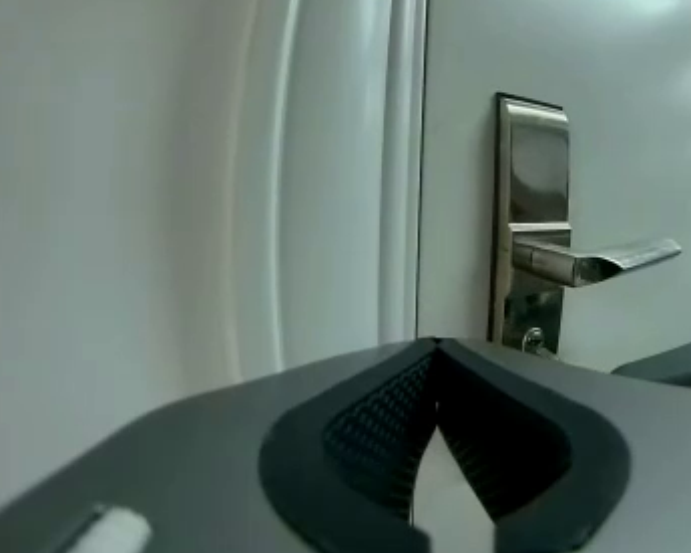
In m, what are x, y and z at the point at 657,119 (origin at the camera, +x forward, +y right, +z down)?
(0.189, 0.342, -0.159)

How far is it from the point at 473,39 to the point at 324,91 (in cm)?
12.2

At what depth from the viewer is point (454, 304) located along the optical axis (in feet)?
0.686

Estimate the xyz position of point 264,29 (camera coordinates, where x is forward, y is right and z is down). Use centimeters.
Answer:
(13.4, -5.3, -12.8)

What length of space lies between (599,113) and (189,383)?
15.02 inches

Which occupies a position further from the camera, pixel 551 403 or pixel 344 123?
pixel 344 123

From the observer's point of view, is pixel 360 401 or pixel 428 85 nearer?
pixel 360 401

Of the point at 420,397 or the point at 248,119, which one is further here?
the point at 248,119

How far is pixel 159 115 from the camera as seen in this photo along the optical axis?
15.0cm

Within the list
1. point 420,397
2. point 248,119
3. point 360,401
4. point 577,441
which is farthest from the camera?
point 248,119

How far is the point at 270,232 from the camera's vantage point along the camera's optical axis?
164 mm

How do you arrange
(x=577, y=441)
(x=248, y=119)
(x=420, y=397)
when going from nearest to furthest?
(x=577, y=441) → (x=420, y=397) → (x=248, y=119)

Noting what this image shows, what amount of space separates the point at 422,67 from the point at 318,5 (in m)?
0.077

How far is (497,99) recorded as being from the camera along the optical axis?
6.76 inches

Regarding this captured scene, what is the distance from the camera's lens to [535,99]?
0.174 m

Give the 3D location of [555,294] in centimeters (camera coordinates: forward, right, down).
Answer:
(20.8, 16.4, 2.3)

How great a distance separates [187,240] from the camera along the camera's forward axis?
168 mm

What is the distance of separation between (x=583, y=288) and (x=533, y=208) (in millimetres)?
107

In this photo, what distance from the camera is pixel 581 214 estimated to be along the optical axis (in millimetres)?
204

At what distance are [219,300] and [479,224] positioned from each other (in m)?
0.170

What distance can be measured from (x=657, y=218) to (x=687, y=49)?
0.951ft

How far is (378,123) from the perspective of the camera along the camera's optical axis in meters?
0.163

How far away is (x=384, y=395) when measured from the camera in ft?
0.283
